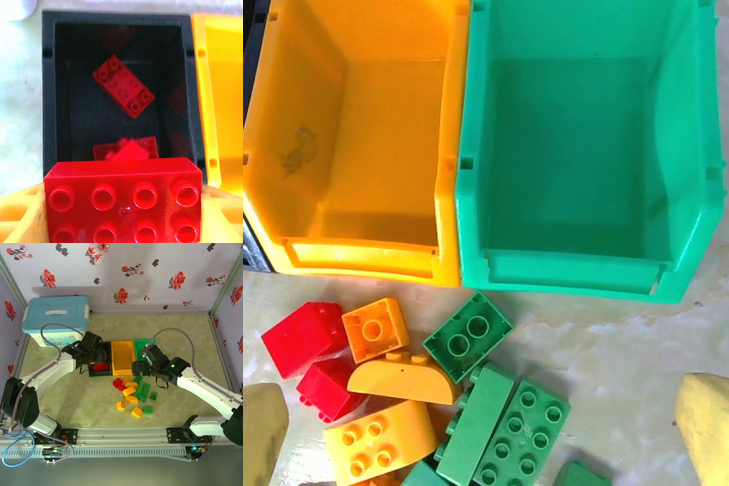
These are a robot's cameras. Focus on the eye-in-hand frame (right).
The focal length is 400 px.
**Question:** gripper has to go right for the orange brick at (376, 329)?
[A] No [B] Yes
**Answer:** [A]

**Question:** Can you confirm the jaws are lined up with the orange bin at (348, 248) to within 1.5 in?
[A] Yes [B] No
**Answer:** [B]

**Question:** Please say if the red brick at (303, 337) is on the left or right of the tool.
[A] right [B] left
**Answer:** [B]

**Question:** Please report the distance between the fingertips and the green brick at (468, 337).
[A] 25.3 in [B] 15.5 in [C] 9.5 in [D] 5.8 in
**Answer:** [D]

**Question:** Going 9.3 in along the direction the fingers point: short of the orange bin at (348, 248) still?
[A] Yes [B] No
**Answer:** [B]

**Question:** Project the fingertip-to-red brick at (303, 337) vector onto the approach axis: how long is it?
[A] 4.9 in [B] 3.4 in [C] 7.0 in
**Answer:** [A]

